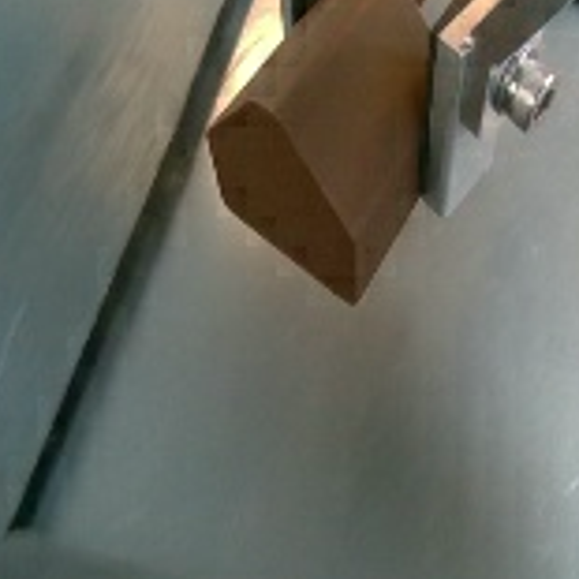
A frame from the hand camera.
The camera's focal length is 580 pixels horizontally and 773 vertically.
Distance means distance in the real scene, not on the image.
The straight-line distance between point column 311, row 390 and point column 528, row 9 is 103 mm.
The distance from the camera to point column 423, row 554 is 155 mm.
In camera coordinates, point column 293, row 565 has a depth of 159 mm.
In the real scene, point column 293, row 565 and point column 35, row 420 are separated by 77 mm, point to point.
From the camera's viewpoint, the closer of point column 169, row 91 and point column 528, row 9 is point column 528, row 9.
The direct distance between point column 423, row 554 and point column 177, row 270 works out to 103 mm.
In this image, the depth of point column 311, row 390 is roughly 178 mm.
